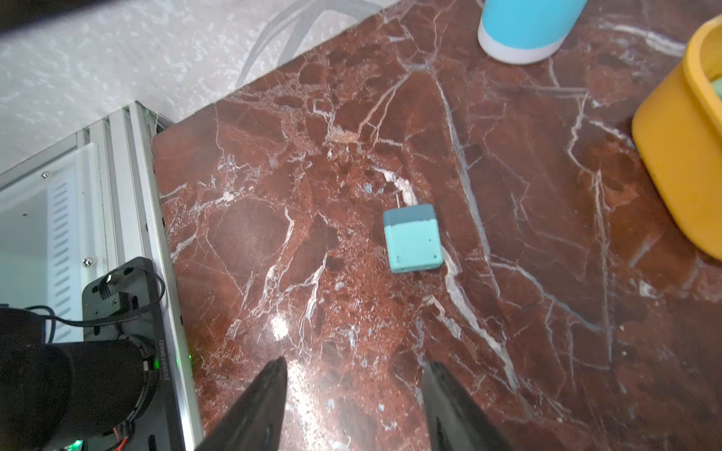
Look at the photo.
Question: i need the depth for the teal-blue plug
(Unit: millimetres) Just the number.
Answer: 198

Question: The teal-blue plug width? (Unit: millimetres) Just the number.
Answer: 40

